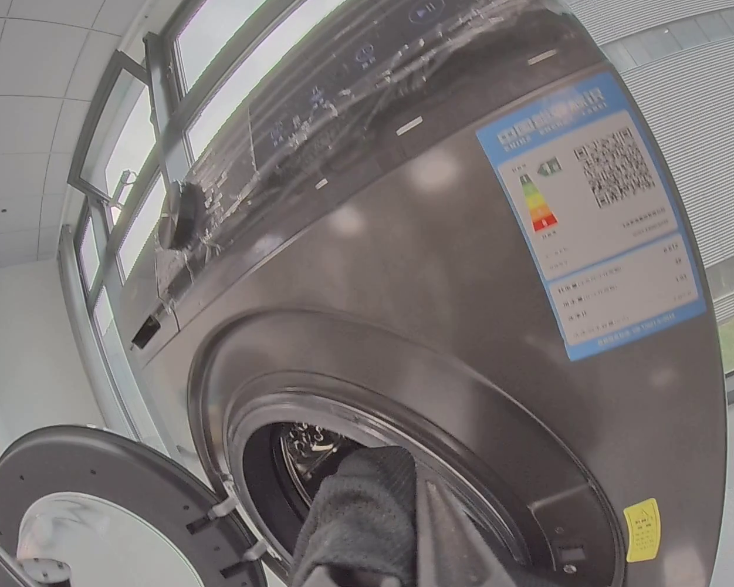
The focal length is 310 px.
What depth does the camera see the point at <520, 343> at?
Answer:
12.8 cm.
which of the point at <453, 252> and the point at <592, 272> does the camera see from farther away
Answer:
The point at <453, 252>.
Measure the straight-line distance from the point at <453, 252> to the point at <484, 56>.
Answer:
9.2 cm.
